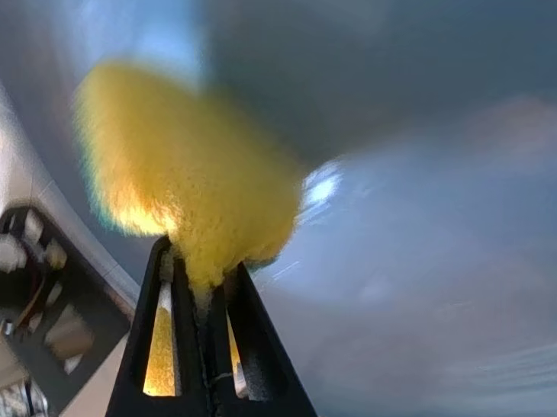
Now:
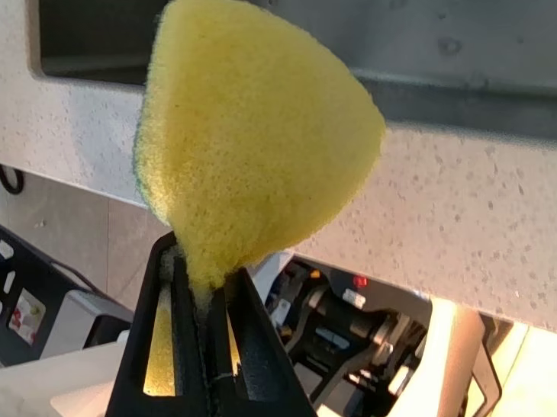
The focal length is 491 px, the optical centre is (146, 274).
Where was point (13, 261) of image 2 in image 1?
[62, 272]
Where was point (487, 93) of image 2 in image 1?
out of view
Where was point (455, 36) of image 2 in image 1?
out of view
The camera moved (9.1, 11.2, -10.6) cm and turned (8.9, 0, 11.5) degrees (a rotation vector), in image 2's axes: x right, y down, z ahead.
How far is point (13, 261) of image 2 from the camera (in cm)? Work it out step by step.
Same point in image 1: (62, 272)
Lens distortion: small
Corrected for the turn = (62, 272) rotated by (-8.9, 0, -11.5) degrees = (70, 365)
Shift in y = 365 - 261 = 104 px
Pixels from centre = 365 - 274 = 91 px
Depth = (focal length * move down - pixels from centre * move ahead) / shift = (491 * 11.2 - 91 * (-10.6)) / 104 = (5499.2 - (-964.6)) / 104 = 6463.8 / 104 = 62.2 cm
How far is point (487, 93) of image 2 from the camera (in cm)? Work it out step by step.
Same point in image 1: out of view, so can't triangulate
Depth: about 41.6 cm
